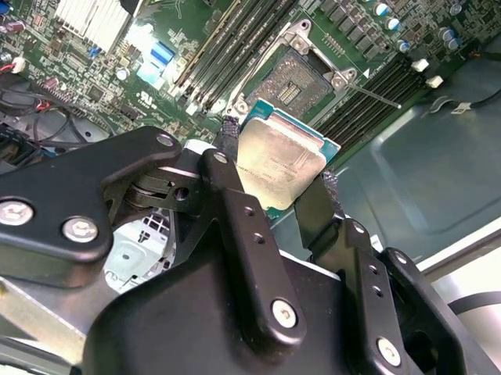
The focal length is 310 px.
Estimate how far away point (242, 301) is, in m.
0.065
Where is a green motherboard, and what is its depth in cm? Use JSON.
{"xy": [227, 55], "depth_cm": 25.2}
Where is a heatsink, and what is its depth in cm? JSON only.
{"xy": [98, 21], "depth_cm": 23.6}
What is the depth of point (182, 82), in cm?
26.7
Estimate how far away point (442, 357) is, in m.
0.083
